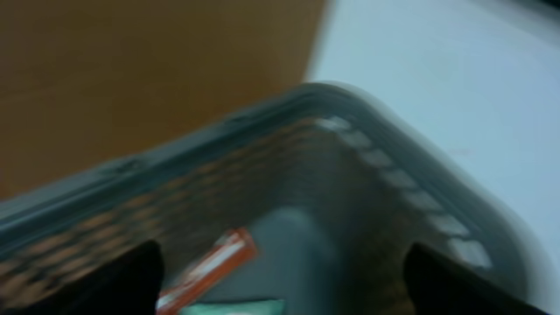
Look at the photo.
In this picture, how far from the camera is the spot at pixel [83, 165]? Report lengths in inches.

17.3 inches

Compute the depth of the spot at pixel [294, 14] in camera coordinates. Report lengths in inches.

19.3 inches

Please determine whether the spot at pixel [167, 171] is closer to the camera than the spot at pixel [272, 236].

yes

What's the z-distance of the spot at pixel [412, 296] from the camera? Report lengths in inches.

3.6 inches

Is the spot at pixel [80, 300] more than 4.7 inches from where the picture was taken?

no

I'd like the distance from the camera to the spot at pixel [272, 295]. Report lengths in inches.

16.6 inches

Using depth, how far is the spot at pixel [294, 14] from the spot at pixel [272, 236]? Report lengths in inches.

15.1 inches

